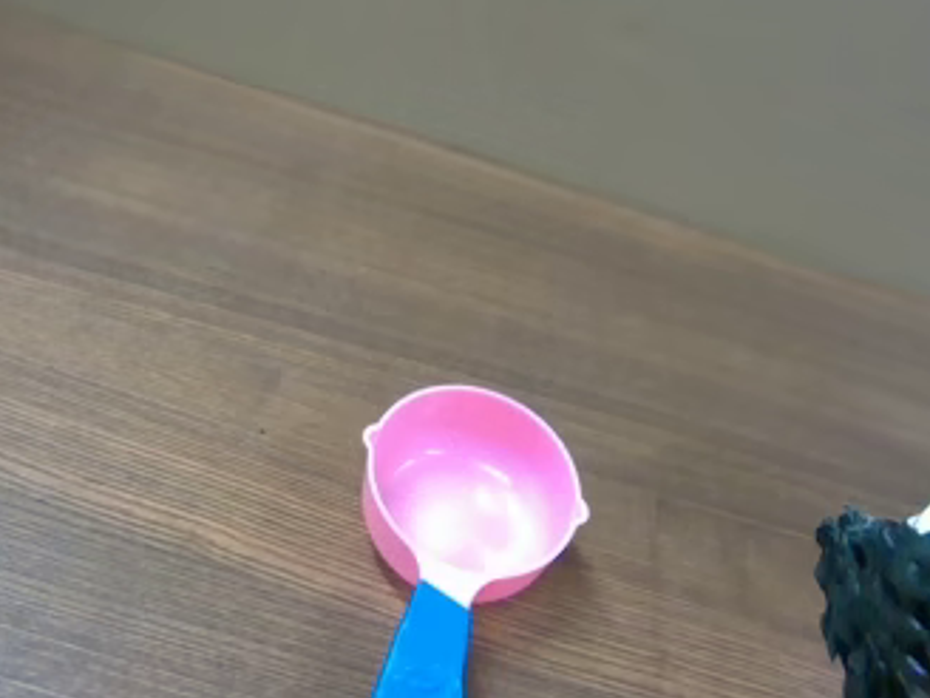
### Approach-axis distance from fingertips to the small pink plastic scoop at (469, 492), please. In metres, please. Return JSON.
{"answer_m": 0.196}

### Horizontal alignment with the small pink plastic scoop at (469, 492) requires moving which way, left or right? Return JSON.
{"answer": "right"}

